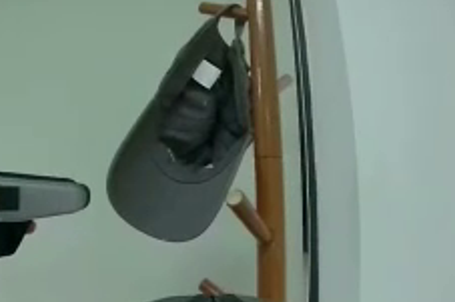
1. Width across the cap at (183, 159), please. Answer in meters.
0.126 meters
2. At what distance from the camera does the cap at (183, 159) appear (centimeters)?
35.4 centimeters
